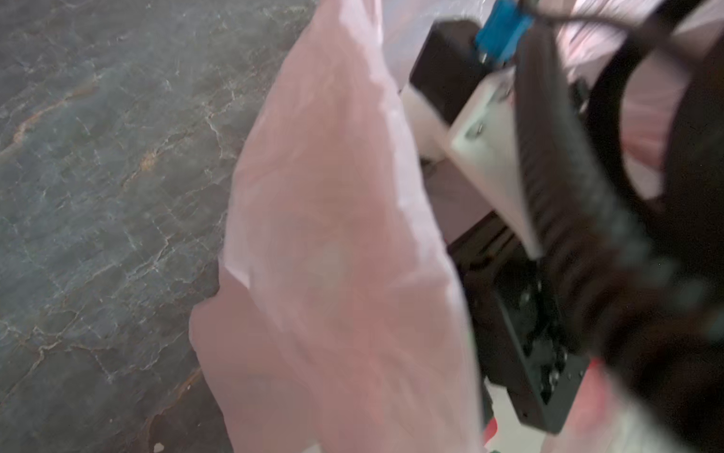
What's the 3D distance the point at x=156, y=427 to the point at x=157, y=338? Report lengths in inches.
2.2
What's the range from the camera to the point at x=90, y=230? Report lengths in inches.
10.8
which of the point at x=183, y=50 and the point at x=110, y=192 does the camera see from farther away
point at x=183, y=50
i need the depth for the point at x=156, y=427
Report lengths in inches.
9.1
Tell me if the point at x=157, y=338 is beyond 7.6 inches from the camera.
yep
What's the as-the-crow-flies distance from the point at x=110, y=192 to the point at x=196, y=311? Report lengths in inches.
5.0
